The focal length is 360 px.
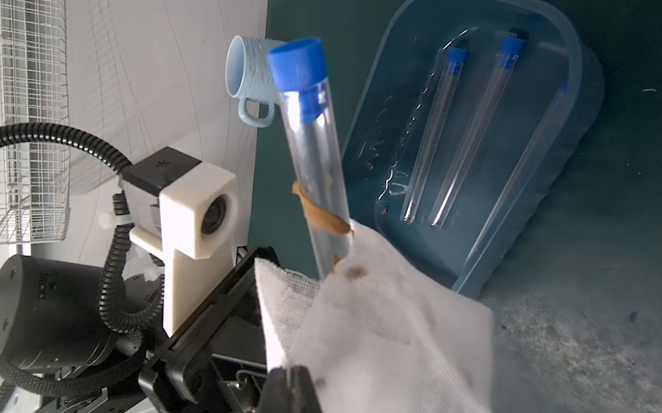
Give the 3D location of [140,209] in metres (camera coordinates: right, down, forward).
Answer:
(-0.086, 0.001, 0.150)

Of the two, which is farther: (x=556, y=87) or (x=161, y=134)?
(x=161, y=134)

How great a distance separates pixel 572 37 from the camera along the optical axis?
0.206m

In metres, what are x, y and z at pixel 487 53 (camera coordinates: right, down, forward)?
(0.126, -0.119, 0.310)

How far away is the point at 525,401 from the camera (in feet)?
0.978

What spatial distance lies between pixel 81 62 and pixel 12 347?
1.701 feet

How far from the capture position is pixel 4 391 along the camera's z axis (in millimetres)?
254

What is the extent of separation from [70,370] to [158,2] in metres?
0.567

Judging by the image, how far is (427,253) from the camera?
0.363 m

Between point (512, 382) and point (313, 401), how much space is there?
28.2 cm

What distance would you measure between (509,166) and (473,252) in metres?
0.073

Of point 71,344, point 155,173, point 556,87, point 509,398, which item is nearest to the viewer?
point 155,173

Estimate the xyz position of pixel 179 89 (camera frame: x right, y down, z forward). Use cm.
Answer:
(-27.6, -19.8, 60.3)

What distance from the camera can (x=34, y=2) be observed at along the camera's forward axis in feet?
1.479

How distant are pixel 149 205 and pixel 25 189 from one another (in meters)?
0.529

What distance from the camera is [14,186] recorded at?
48.1 centimetres

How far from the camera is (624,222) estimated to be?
0.250 meters

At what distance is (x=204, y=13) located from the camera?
59.8 centimetres

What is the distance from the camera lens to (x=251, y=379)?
173mm

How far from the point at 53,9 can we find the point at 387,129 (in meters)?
0.522

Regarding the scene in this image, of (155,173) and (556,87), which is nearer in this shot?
(155,173)

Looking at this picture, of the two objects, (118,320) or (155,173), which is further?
(118,320)

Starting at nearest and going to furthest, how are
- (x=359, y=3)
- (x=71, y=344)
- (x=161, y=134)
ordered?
(x=71, y=344)
(x=359, y=3)
(x=161, y=134)
